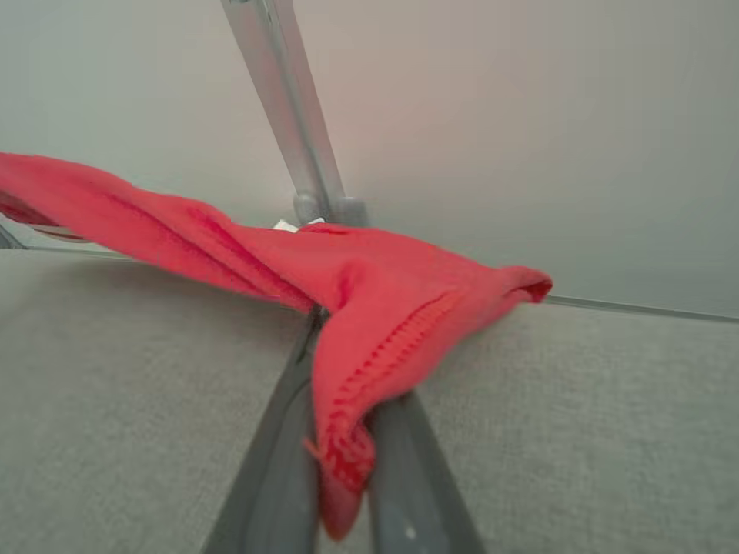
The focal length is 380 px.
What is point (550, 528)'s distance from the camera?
13.5 centimetres

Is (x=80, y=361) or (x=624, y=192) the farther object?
(x=624, y=192)

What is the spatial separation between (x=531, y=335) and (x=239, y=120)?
1.404 ft

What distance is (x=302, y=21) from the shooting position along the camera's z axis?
0.359 metres

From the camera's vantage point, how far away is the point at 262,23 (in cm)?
37.1

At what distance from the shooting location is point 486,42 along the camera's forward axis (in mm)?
330

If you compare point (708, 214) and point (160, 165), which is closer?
point (708, 214)

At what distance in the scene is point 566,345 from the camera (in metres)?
0.189

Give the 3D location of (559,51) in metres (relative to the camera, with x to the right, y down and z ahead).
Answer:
(0.153, -0.183, 0.320)

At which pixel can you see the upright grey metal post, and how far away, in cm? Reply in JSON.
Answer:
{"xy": [291, 115], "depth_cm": 43.9}

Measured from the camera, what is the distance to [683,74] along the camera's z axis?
30.6cm

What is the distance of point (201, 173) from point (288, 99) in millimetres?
212

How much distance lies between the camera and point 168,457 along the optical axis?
16.5cm

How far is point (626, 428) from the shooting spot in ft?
0.516

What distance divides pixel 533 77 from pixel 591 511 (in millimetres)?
329

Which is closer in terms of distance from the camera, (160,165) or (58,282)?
(58,282)

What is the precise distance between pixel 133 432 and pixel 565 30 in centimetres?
40.4

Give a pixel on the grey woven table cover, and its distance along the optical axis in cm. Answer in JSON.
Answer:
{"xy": [30, 401], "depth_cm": 19.6}

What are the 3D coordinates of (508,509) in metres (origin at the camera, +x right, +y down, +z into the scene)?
(0.049, 0.083, 0.140)
